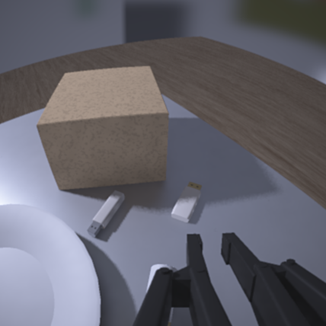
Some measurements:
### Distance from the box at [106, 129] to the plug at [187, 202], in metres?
~0.104 metres

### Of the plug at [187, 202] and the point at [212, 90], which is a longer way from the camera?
the point at [212, 90]

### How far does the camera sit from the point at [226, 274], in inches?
~6.9 inches

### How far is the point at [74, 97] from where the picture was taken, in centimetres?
~22.3 centimetres

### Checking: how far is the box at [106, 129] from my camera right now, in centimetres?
~20.1 centimetres

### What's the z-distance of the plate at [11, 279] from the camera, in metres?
~0.153 metres

